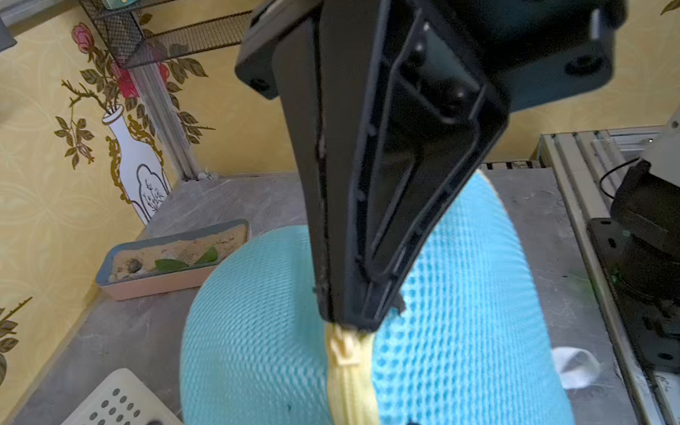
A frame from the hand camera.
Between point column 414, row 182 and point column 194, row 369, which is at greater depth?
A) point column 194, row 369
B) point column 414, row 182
A)
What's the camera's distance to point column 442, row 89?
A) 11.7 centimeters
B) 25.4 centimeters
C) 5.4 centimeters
A)
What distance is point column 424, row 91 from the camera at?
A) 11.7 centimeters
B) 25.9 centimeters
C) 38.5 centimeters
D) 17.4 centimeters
A)
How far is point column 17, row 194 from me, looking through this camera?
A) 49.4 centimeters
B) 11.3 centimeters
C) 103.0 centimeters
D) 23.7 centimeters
A)
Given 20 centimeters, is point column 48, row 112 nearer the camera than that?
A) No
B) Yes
A)
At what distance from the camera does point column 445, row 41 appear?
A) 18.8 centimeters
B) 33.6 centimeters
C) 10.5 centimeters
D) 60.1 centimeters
C)
